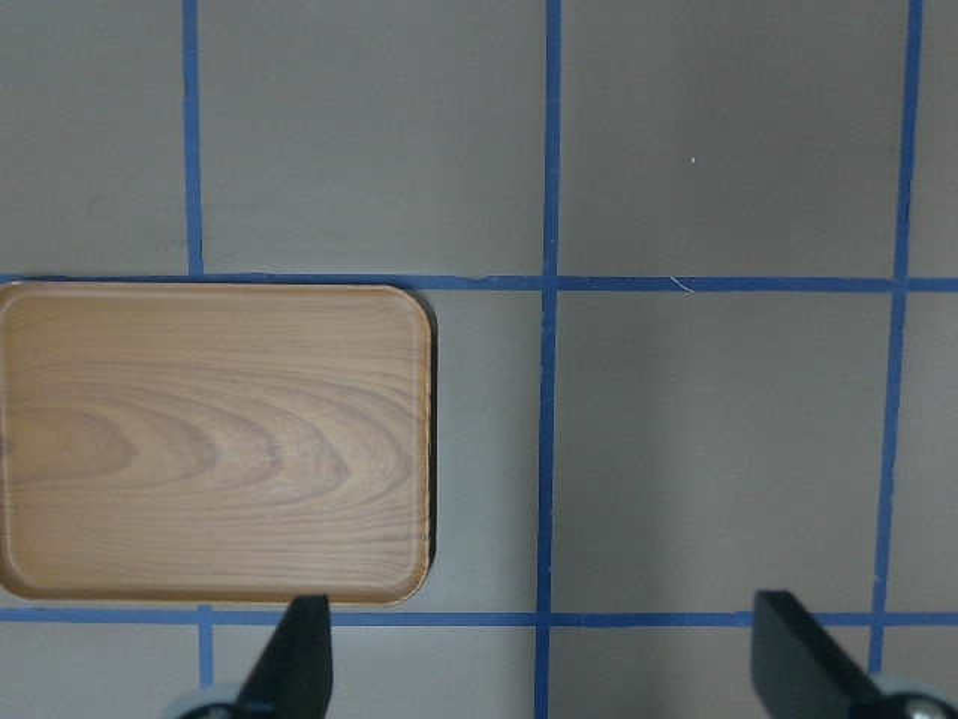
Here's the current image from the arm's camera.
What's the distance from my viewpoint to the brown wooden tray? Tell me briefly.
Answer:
It's about 487 millimetres away.
